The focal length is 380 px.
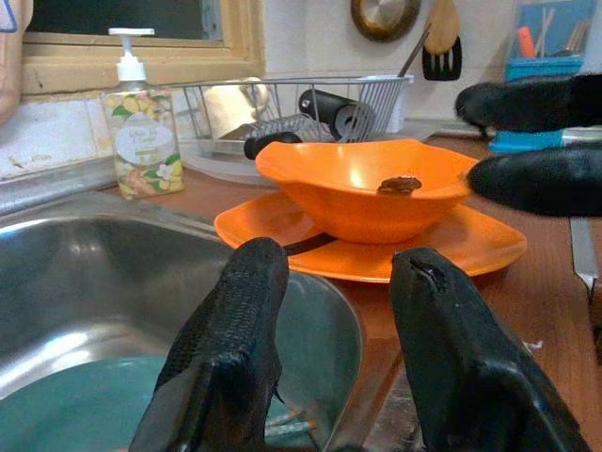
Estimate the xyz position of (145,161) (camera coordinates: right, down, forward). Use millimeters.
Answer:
(-185, -74, 441)

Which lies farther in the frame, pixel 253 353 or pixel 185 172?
pixel 185 172

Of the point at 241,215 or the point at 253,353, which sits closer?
the point at 253,353

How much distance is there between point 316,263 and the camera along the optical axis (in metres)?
0.26

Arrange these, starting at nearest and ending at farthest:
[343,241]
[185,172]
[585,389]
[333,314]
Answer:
[585,389]
[333,314]
[343,241]
[185,172]

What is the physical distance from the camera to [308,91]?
691 mm

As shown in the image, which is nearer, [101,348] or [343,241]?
[343,241]

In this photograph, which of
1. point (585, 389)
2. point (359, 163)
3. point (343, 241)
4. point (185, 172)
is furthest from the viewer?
point (185, 172)

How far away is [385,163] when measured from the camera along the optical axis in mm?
389

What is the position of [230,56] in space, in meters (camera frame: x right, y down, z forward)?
(-0.146, -0.339, 0.756)

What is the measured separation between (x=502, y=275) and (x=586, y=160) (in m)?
0.16

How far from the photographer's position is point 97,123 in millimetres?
514

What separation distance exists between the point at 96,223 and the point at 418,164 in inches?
13.23

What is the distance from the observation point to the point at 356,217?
0.26 meters

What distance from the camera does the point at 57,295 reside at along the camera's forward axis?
40.0 cm

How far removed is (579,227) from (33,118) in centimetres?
60.1

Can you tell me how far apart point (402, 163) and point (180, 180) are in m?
0.27

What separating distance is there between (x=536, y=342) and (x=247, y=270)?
7.72 inches

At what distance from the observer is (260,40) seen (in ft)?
2.54

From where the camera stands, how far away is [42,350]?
0.39 m

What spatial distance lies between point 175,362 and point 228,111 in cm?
54.8

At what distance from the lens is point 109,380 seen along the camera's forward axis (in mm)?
318

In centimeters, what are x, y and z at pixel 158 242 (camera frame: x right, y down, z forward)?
(-14.5, 1.7, 37.7)
